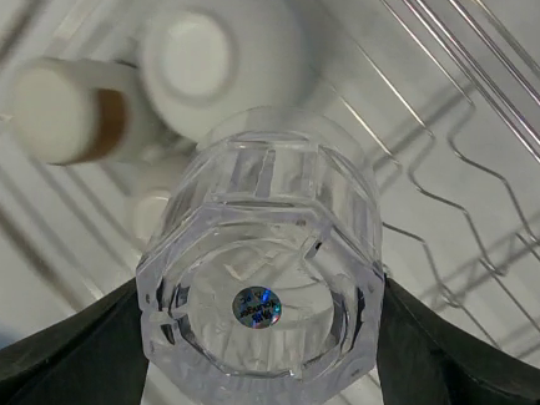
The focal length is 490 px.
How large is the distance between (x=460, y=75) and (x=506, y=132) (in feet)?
0.17

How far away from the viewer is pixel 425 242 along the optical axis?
1.202ft

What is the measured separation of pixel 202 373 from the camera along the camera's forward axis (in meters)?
0.13

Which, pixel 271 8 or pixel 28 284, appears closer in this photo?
pixel 271 8

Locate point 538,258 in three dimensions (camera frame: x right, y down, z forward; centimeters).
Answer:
(19.3, 4.0, 34.4)

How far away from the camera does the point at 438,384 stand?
82 mm

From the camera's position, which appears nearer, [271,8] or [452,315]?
[271,8]

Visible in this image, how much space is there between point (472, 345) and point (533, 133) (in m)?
0.29

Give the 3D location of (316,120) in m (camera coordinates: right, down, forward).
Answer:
(0.035, -0.062, 0.374)

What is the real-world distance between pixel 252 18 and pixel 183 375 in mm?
237

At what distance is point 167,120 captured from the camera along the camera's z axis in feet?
1.12

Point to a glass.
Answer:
(258, 293)

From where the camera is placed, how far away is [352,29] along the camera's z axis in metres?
0.35

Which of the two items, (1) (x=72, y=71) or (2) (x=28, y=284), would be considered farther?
(2) (x=28, y=284)

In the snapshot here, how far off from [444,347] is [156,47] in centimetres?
27.3

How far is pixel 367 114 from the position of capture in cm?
36.2

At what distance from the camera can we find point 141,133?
362 millimetres

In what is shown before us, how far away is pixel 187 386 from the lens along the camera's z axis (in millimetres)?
132
